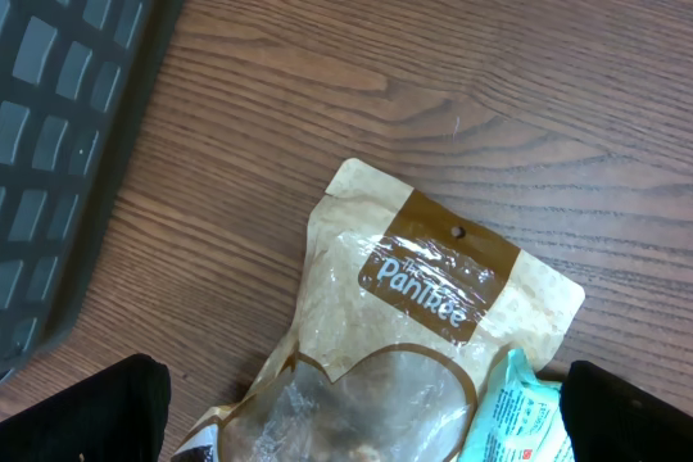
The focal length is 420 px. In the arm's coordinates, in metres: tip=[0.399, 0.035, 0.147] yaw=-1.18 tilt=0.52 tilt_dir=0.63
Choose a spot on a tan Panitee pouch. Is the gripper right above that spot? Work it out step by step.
Tan Panitee pouch: pixel (426, 295)
Spot straight below the gripper: (390, 306)
Error right in the image ≈ 0.019 m
Error up in the image ≈ 0.005 m
Image right, in the arm's axes = (cos(yaw), sin(yaw)) = (cos(-1.18), sin(-1.18)) = (0.381, -0.925)
Image up, in the arm's axes = (-sin(yaw), cos(yaw)) = (0.925, 0.381)
Move = error right × image right + error up × image up = 0.019 × (0.381, -0.925) + 0.005 × (0.925, 0.381) = (0.012, -0.016) m
Goal = tip + move = (0.399, 0.035) + (0.012, -0.016) = (0.411, 0.019) m
Length of the move = √(0.012² + (-0.016)²) = 0.02000 m
Lined up (within 0.02 m)? 0.02000 ≥ 0.02, so no
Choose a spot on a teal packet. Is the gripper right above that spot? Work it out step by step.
Teal packet: pixel (517, 434)
Spot straight below the gripper: (390, 306)
Error right in the image ≈ 0.064 m
Error up in the image ≈ -0.061 m
Image right, in the arm's axes = (cos(yaw), sin(yaw)) = (cos(-1.18), sin(-1.18)) = (0.381, -0.925)
Image up, in the arm's axes = (-sin(yaw), cos(yaw)) = (0.925, 0.381)
Move = error right × image right + error up × image up = 0.064 × (0.381, -0.925) + (-0.061) × (0.925, 0.381) = (-0.032, -0.082) m
Goal = tip + move = (0.399, 0.035) + (-0.032, -0.082) = (0.367, -0.047) m
Length of the move = √((-0.032)² + (-0.082)²) = 0.088 m
Lined up (within 0.02 m)? 0.088 ≥ 0.02, so no
